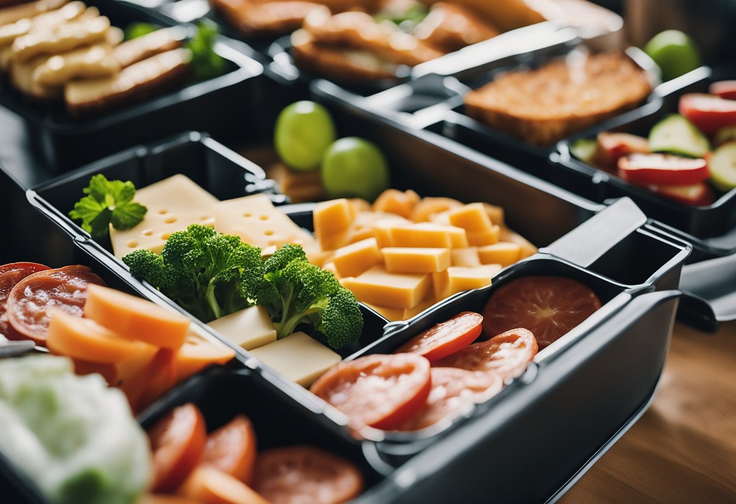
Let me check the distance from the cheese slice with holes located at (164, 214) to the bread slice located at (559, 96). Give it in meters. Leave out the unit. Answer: 0.237
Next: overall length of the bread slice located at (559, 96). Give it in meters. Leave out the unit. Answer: 0.102
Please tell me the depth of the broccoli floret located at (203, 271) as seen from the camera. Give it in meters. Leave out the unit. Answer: 0.479
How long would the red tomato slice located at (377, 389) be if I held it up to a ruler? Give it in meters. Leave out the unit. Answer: 0.044
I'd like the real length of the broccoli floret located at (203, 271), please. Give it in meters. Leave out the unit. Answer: 0.060
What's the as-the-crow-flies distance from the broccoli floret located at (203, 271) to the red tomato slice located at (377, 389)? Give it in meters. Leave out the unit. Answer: 0.106
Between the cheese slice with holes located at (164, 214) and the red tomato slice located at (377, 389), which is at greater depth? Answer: cheese slice with holes
